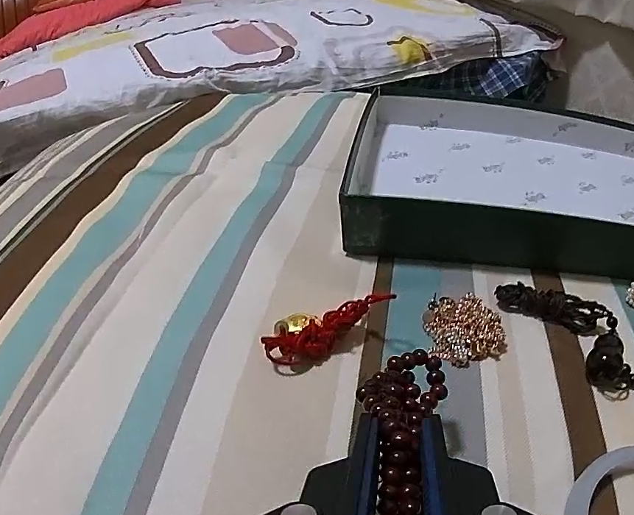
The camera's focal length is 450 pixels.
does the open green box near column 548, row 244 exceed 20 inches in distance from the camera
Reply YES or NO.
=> NO
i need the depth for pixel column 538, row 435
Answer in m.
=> ~0.142 meters
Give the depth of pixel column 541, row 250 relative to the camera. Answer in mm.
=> ~212 millimeters
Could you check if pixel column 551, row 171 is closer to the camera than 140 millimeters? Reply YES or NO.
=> NO
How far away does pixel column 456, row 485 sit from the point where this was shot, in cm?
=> ~7.7 centimeters
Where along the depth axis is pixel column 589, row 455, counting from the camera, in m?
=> ~0.131 meters
